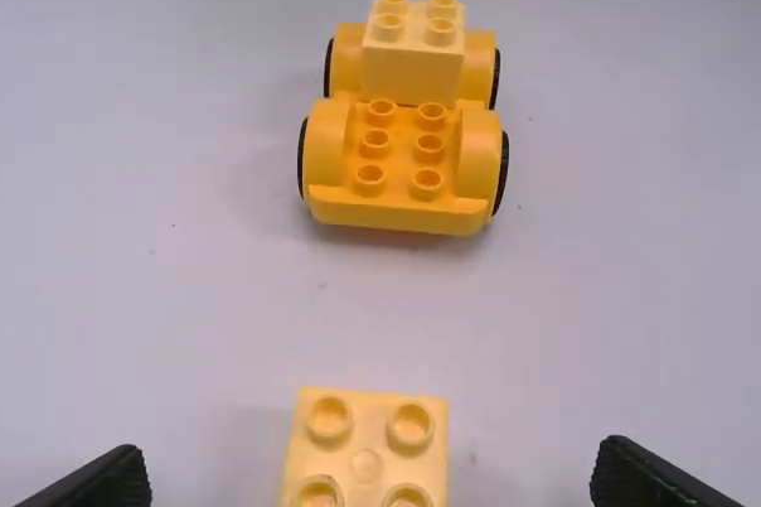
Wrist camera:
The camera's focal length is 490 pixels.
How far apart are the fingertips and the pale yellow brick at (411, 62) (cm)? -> Estimated at 12.0 cm.
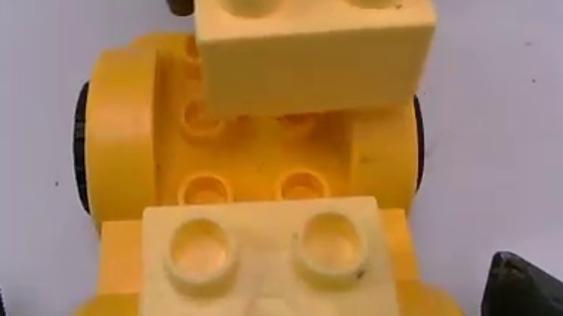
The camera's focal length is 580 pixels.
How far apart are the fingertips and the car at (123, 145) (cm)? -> Estimated at 3.1 cm.
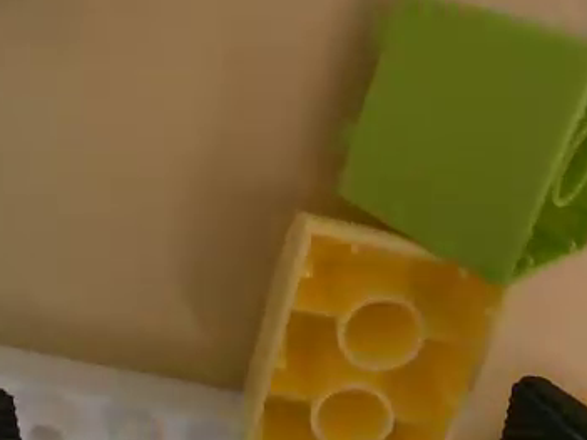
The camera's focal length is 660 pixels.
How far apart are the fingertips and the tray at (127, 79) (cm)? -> Estimated at 5.9 cm.
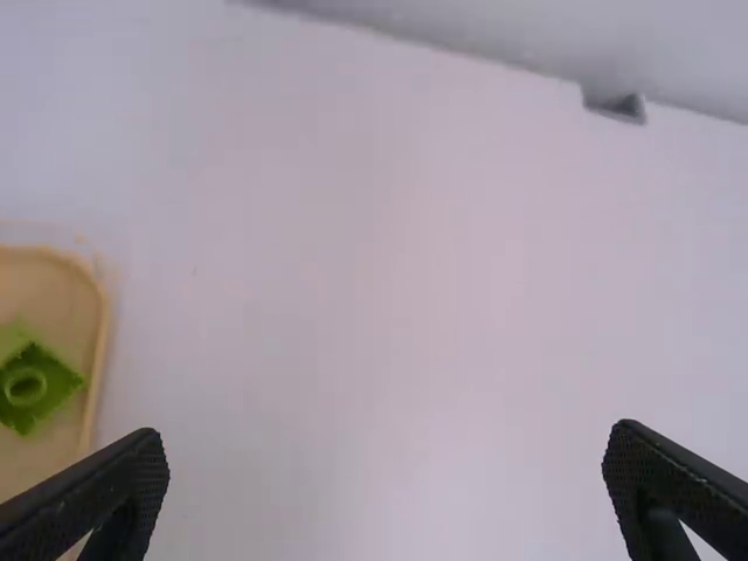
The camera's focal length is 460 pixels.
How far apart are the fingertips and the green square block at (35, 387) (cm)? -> Estimated at 17.9 cm.
